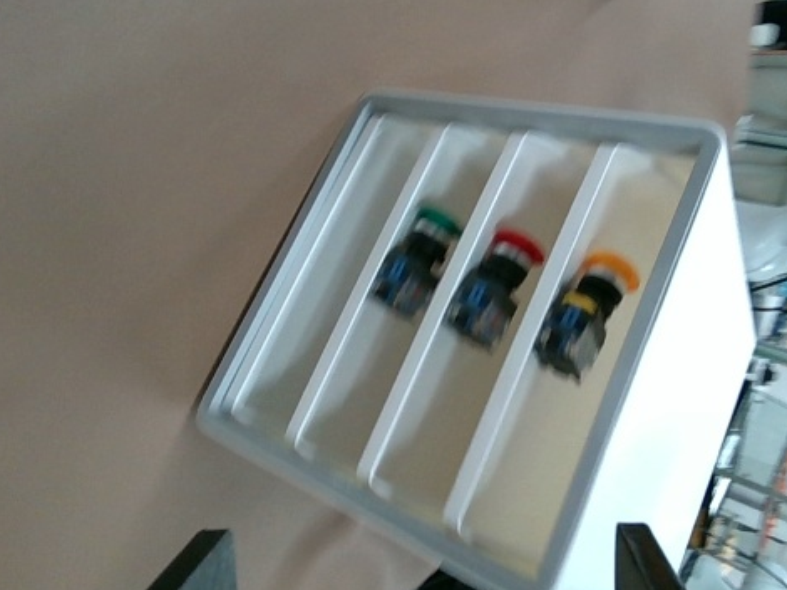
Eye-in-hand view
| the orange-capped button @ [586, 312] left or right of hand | right |
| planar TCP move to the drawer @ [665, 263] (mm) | right by 116 and up by 63 |
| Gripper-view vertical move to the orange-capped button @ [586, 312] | up |
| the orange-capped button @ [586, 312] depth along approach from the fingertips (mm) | 230 |
